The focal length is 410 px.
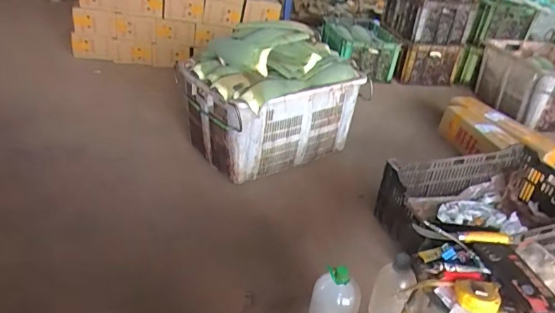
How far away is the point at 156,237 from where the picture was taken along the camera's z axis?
149.7 centimetres

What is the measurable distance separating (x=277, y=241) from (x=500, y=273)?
891mm

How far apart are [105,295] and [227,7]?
182.2cm

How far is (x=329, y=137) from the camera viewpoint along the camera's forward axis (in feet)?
5.719

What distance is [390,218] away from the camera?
4.349ft

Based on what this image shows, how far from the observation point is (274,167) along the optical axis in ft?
5.256

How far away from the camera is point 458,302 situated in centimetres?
70.1

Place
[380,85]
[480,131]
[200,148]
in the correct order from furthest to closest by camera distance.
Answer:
[380,85], [480,131], [200,148]

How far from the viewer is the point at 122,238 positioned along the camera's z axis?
145.6cm

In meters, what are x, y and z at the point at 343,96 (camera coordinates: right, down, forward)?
(0.270, -0.244, 1.675)

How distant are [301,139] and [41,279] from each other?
986 millimetres

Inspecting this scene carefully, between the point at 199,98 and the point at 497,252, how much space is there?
1140 mm

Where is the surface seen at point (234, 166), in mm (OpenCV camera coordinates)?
(-158, 35, 1490)

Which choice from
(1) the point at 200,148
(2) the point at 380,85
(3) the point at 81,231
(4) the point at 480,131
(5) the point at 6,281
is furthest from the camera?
(2) the point at 380,85

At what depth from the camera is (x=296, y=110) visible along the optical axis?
150.8 cm

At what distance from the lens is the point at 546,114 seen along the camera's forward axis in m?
2.341

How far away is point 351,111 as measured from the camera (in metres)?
1.787

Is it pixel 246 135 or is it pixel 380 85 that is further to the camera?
pixel 380 85

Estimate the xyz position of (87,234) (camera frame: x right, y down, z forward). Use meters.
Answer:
(-0.664, 0.272, 1.429)

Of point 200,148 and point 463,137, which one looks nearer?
point 200,148

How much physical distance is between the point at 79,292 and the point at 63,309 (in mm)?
59

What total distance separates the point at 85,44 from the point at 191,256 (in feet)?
5.775

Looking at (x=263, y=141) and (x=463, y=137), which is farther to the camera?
(x=463, y=137)
